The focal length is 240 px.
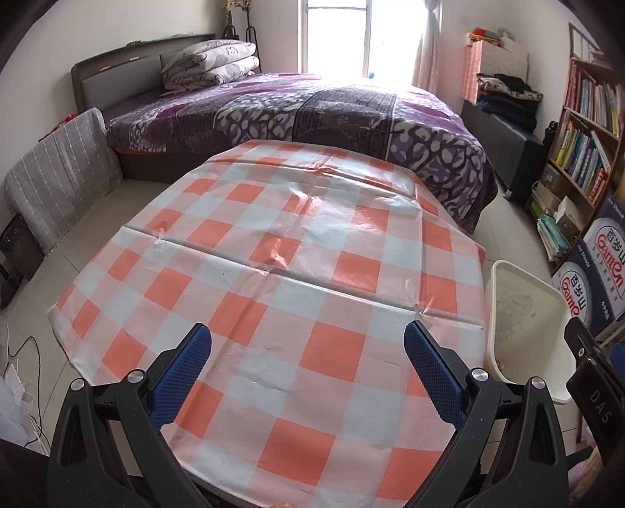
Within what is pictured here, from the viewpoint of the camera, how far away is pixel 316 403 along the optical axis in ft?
0.639

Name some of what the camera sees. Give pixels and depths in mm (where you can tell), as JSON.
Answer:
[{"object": "purple blanket", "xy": [312, 109], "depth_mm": 570}, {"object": "orange-and-white checked tablecloth", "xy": [273, 273], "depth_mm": 298}, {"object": "bin", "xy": [524, 305]}]

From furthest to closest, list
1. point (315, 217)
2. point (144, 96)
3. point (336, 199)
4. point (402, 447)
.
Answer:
point (144, 96) > point (336, 199) > point (315, 217) > point (402, 447)

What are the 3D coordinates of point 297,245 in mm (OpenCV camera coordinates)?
(-15, -17, 330)

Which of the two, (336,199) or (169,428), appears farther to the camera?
(336,199)

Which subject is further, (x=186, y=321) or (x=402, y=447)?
(x=186, y=321)

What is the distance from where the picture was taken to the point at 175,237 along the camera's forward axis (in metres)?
0.341

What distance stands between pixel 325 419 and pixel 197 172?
1.738ft

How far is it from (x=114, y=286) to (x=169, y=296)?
0.367 feet

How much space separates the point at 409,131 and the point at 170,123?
83.7 centimetres

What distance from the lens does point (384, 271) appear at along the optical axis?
0.990 ft

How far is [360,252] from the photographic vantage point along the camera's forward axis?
0.324 m

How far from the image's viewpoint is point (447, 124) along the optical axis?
0.560 m

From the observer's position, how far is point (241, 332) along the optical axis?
0.243 metres

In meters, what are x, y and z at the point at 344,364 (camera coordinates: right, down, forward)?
(0.037, 0.105, 0.221)

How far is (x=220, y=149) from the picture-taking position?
2.320ft

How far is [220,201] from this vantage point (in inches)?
15.85

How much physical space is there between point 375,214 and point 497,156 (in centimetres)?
137.2
